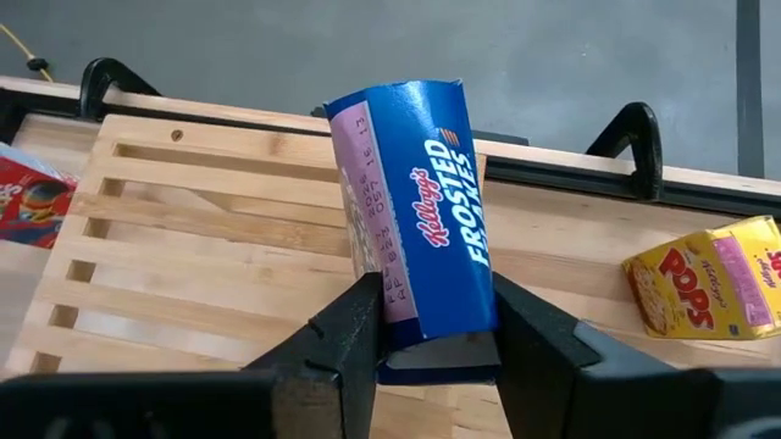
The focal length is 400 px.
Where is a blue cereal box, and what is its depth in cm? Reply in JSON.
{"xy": [399, 122], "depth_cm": 9.5}
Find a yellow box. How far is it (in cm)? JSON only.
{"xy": [705, 278], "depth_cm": 26.9}
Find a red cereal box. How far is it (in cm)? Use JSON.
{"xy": [37, 188], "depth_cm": 36.3}
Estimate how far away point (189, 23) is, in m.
1.60
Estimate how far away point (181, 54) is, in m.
1.56
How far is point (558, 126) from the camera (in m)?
1.31
